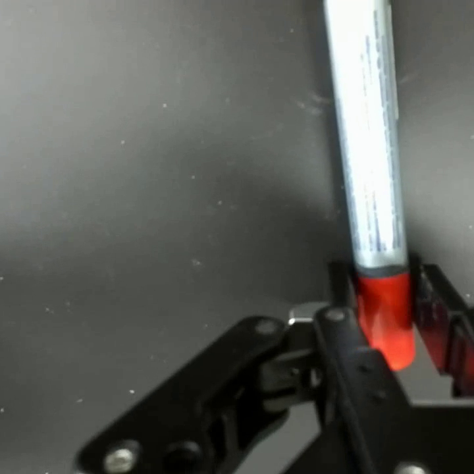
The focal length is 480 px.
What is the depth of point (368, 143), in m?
0.143
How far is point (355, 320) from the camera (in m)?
0.125
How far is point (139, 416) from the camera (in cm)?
9.0
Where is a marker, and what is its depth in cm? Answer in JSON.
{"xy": [372, 206], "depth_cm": 14.9}
